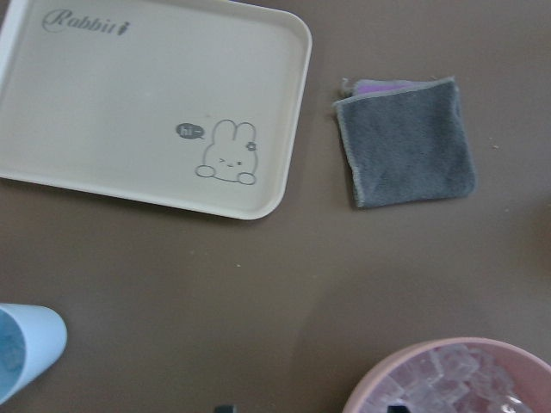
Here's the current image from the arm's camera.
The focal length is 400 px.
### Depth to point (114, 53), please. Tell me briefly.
Roughly 0.407 m.

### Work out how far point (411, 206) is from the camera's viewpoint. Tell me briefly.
It's roughly 0.402 m from the lens.

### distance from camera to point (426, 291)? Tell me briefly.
0.390 m.

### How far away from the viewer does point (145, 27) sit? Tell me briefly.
About 0.414 m.

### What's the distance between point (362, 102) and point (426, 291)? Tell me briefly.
Looks like 0.198 m.

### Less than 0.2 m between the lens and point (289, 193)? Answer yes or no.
no

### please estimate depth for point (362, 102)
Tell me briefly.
Close to 0.403 m.

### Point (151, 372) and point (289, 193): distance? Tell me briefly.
Estimated: 0.210 m.

